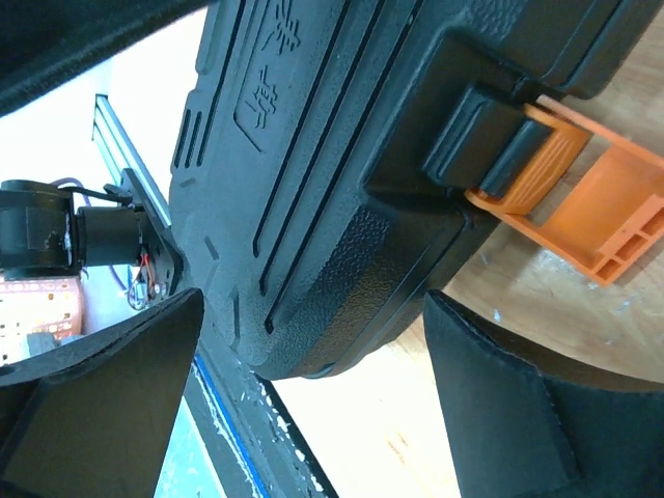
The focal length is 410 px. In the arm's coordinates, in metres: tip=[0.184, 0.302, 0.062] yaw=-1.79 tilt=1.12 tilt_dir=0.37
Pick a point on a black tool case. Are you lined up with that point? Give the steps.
Black tool case: at (342, 121)
Where the gripper would land, going straight down: (311, 299)
Error right in the image ≈ 0.035 m
Error up in the image ≈ 0.054 m
Image right, in the arm's axes = (cos(yaw), sin(yaw)) = (cos(-1.79), sin(-1.79)) = (-0.217, -0.976)
Image up, in the arm's axes = (-sin(yaw), cos(yaw)) = (0.976, -0.217)
Move = error right · image right + error up · image up = 0.035 · (-0.217, -0.976) + 0.054 · (0.976, -0.217) = (0.045, -0.046) m
New position = tip + move = (0.184, 0.302) + (0.045, -0.046) = (0.229, 0.256) m
Distance to move = √(0.045² + (-0.046)²) = 0.064 m
Lined up (within 0.02 m)? 0.064 ≥ 0.02, so no
